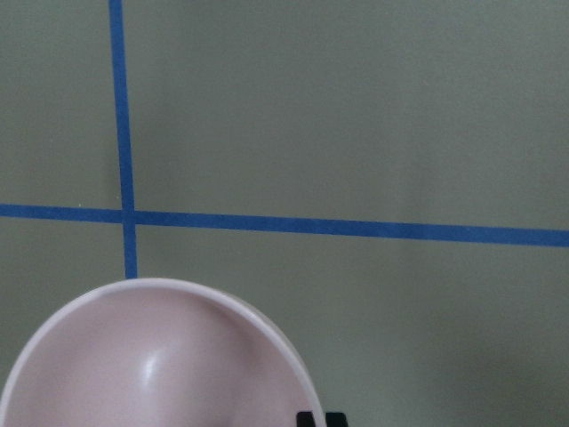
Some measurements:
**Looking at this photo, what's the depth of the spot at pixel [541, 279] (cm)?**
24.7 cm.

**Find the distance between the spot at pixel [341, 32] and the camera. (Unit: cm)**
25.2 cm.

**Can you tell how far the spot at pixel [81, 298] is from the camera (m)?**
0.177 m.

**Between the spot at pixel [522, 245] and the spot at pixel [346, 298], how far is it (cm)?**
11.2 cm.

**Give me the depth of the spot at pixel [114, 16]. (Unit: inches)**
11.0 in.

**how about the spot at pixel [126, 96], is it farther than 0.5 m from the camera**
No.

